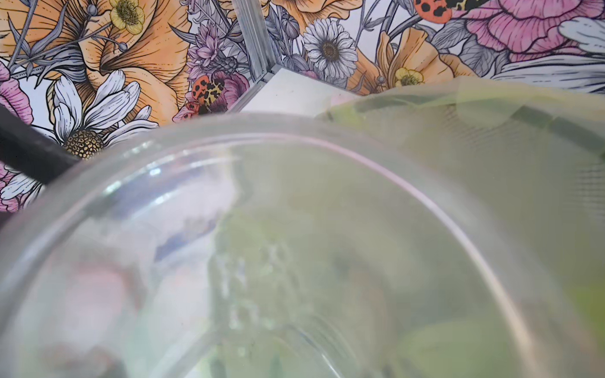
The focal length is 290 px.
<question>Under 350 millimetres from the camera, the spot at pixel (463, 90)? True or false?</question>
<answer>true</answer>
<question>Under 27 millimetres from the camera, the spot at pixel (1, 149)? True or false?</question>
<answer>false</answer>
<question>Under 800 millimetres from the camera, the spot at pixel (514, 0)? True or false?</question>
<answer>true</answer>
<question>Under 800 millimetres from the camera, the spot at pixel (173, 93)? True or false?</question>
<answer>true</answer>
<question>Under 100 millimetres from the camera, the spot at pixel (433, 114)? True or false?</question>
<answer>false</answer>
